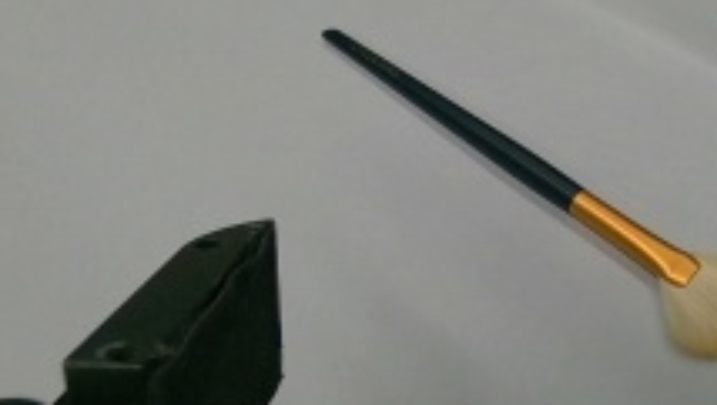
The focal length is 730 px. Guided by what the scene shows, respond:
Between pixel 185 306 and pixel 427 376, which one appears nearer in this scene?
pixel 185 306

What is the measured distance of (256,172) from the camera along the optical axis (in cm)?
21.9

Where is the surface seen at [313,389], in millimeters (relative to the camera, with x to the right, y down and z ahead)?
(-10, 43, 170)

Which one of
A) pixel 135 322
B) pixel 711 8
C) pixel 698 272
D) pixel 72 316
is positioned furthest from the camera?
pixel 711 8

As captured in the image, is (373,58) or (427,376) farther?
(373,58)

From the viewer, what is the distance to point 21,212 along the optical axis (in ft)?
0.743

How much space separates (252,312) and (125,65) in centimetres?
19.6

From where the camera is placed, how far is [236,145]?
0.745 feet

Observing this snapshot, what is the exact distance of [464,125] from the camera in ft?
0.689

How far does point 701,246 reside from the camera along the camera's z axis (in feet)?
0.570

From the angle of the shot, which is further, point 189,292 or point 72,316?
point 72,316

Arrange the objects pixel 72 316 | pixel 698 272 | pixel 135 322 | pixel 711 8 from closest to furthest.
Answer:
pixel 135 322 → pixel 698 272 → pixel 72 316 → pixel 711 8

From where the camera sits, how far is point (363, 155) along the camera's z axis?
0.214 m

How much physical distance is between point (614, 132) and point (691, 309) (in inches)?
2.41

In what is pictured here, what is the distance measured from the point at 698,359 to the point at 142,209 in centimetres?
15.4

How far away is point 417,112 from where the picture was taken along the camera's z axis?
8.75 inches

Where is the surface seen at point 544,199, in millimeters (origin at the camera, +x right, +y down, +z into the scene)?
(50, -1, 192)

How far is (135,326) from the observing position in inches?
2.91

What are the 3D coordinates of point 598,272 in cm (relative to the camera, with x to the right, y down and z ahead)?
(5.9, 1.7, 17.4)

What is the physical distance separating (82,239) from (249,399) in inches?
5.58

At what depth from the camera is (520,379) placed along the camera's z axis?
0.161 m

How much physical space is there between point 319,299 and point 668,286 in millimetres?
86
